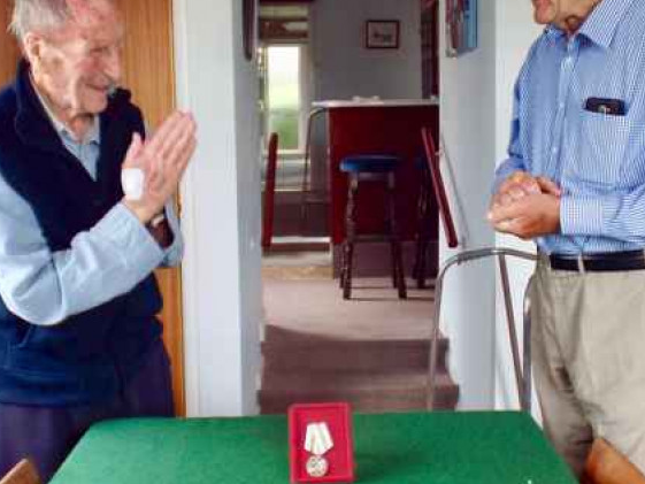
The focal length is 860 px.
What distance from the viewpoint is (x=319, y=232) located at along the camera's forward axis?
7997 mm

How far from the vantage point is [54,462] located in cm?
161

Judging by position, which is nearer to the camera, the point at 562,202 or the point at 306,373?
the point at 562,202

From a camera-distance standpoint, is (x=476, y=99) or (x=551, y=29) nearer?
(x=551, y=29)

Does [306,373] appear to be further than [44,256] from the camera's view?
Yes

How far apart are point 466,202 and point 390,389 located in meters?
0.91

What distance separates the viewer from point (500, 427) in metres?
1.48

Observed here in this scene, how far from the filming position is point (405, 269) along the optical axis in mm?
5962

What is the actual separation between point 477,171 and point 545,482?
223 cm

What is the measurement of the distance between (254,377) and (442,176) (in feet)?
4.97

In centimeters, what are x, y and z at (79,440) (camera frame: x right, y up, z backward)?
(-43, -35, -156)

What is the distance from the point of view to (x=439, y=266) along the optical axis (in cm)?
524

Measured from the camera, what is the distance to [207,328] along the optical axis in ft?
10.3

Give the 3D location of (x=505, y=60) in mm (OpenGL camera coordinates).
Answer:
(622, 618, -2873)

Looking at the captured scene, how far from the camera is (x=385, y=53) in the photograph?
9.81 meters

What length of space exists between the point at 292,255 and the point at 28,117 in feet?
18.7

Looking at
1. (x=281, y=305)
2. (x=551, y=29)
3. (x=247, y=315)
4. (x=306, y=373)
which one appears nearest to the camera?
(x=551, y=29)

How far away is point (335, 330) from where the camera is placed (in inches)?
184

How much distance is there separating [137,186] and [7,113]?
259 millimetres

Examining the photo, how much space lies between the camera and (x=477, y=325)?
3.55 m

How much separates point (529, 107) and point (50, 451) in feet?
3.88

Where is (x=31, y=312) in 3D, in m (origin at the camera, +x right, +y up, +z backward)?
(-0.48, -0.11, -1.44)

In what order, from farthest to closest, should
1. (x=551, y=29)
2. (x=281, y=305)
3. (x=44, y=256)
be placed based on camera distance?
(x=281, y=305) > (x=551, y=29) > (x=44, y=256)
